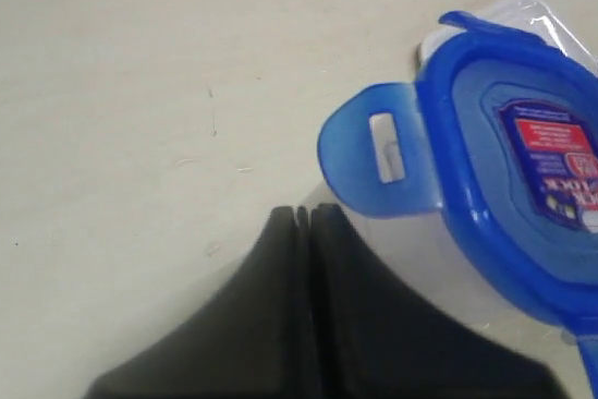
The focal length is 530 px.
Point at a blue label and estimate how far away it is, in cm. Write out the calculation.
Location: (569, 178)
Endpoints: (531, 100), (593, 233)
Apparent size = √((593 − 531)² + (233 − 100)²) = 147 px
Physical size ≈ 4.0 cm
Depth = focal length × physical size / apparent size = 530 × 4.0 / 147 = 14.4 cm
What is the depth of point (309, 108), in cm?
34.6
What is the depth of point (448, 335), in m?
0.068
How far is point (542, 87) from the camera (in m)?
0.163
